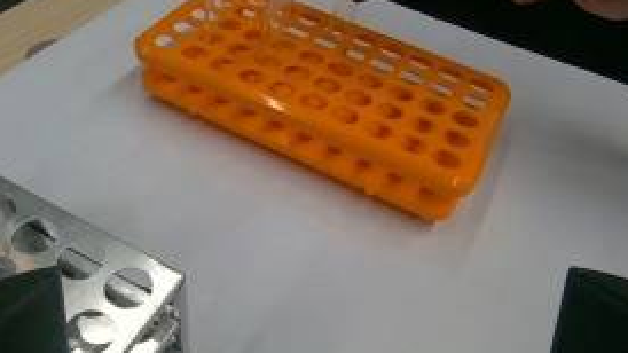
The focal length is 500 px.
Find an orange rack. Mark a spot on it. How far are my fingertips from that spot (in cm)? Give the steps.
Where the fingertips would meet: at (306, 283), depth ≈ 11.4 cm
Orange rack: at (365, 106), depth ≈ 31.9 cm
Forward = object depth − fingertip depth = 31.9 − 11.4 = 20.5 cm
Right of the fingertips ≈ 5.6 cm
Down from the fingertips ≈ -10.0 cm
Straight-line distance = √(forward² + right² + down²) = √(20.5² + 5.6² + (-10.0)²) = 23.5 cm
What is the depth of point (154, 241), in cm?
29.9
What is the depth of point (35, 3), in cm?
47.5
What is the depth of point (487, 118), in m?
0.324
